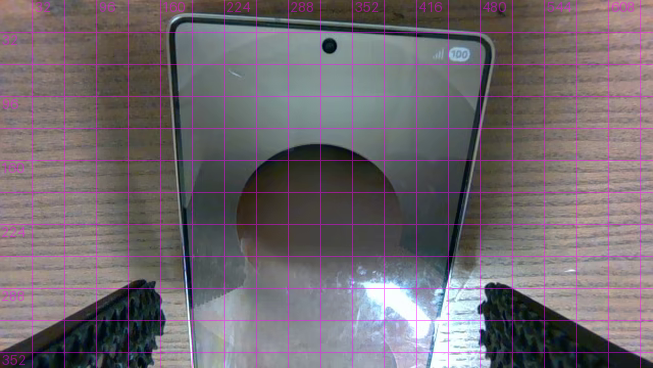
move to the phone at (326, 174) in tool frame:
Right: 0.0 centimeters, up: 3.6 centimeters and forward: 1.0 centimeters.
